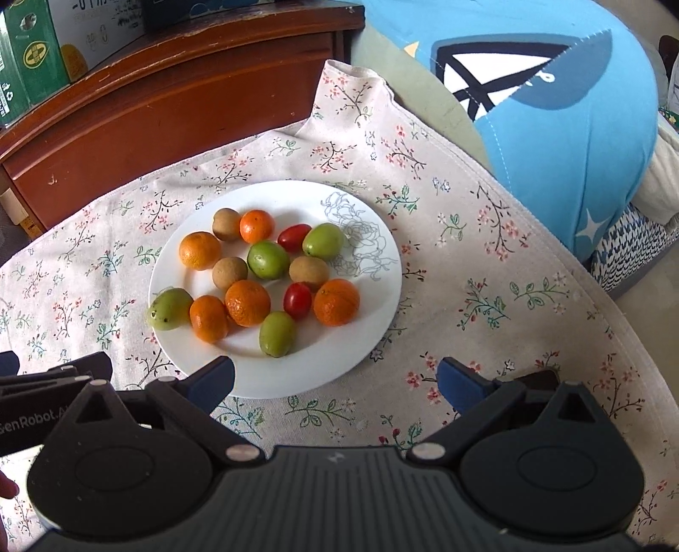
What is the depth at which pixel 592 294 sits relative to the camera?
0.149 metres

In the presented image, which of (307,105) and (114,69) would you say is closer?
(114,69)

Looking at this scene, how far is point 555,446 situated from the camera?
0.161 ft

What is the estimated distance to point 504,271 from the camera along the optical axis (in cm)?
19.8

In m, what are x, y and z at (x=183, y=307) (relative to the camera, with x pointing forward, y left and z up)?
(0.207, 0.108, -0.016)

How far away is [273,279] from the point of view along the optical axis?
0.237 metres

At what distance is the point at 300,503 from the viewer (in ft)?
0.142

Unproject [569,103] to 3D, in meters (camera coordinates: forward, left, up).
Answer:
(0.108, -0.121, 0.094)

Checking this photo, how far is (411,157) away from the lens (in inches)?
10.13

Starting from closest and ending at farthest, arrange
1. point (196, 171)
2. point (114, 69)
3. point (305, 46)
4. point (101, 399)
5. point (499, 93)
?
point (101, 399), point (499, 93), point (114, 69), point (305, 46), point (196, 171)

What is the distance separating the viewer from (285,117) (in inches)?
13.57

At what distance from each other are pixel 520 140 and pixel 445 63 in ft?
0.279

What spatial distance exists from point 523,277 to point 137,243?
34.9 centimetres

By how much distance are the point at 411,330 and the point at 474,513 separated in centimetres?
18.5

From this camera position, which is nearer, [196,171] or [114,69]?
[114,69]

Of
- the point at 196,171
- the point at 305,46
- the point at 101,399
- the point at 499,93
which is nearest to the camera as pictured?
the point at 101,399

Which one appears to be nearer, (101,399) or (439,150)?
(101,399)

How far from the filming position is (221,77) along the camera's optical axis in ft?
0.885

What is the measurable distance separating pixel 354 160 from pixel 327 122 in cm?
6.3

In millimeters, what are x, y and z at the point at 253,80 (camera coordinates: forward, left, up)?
(289, 90, 227)

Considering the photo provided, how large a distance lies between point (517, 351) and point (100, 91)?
448 mm

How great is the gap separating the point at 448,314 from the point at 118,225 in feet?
1.146

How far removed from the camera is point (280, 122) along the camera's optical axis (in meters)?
0.347
